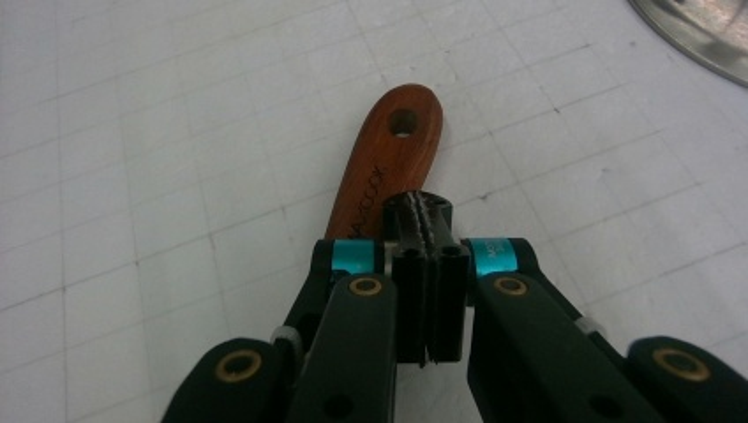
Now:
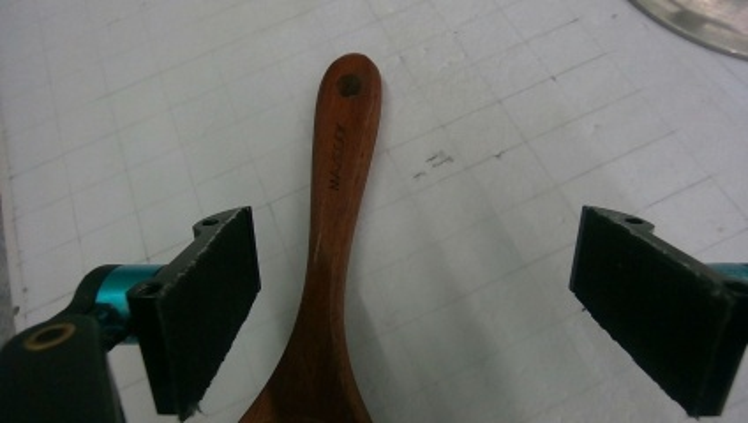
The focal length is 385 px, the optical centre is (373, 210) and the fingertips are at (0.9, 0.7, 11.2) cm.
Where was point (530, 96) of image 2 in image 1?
[527, 129]
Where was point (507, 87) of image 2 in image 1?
[501, 117]
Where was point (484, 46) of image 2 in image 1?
[478, 69]
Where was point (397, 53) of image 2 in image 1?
[379, 71]
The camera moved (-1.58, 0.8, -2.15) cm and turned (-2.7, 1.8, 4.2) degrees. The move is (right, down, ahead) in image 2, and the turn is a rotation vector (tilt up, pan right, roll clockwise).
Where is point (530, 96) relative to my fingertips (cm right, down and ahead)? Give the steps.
Same point in image 1: (527, 129)
Lens distortion: small
Corrected for the turn = (527, 129) rotated by (2.7, -1.8, -4.2) degrees = (508, 100)
Disparity in x = 508 - 530 = -22 px
Pixels from centre = 508 - 373 = 135 px
Depth = (focal length · move right - pixels from centre · move ahead) / disparity = (385 · (-1.58) - 135 · (-2.15)) / (-22) = (-608.3 - (-290.25)) / (-22) = -318.05 / (-22) = 14.5 cm
Right of the camera = (x - centre x) · depth / focal length = (530 - 373) · 14.5 / 385 = 5.9 cm
Down from the camera = (y - centre y) · depth / focal length = (96 - 210) · 14.5 / 385 = -4.3 cm
Offset = (right, down, depth) - fingertips = (5.9, -4.3, 14.5) - (0.9, 0.7, 11.2) = (5.0, -5.0, 3.3) cm
Between the fingers? no
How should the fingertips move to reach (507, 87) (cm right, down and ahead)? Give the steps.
Same point in image 1: (501, 117)
Lens distortion: small
Corrected for the turn = (501, 117) rotated by (2.7, -1.8, -4.2) degrees = (481, 90)
Disparity in x = 481 - 507 = -26 px
Pixels from centre = 481 - 373 = 108 px
Depth = (focal length · move right - pixels from centre · move ahead) / disparity = (385 · (-1.58) - 108 · (-2.15)) / (-26) = (-608.3 - (-232.2)) / (-26) = -376.1 / (-26) = 14.5 cm
Right of the camera = (x - centre x) · depth / focal length = (507 - 373) · 14.5 / 385 = 5.0 cm
Down from the camera = (y - centre y) · depth / focal length = (87 - 210) · 14.5 / 385 = -4.6 cm
Offset = (right, down, depth) - fingertips = (5.0, -4.6, 14.5) - (0.9, 0.7, 11.2) = (4.1, -5.3, 3.3) cm
Between the fingers? no
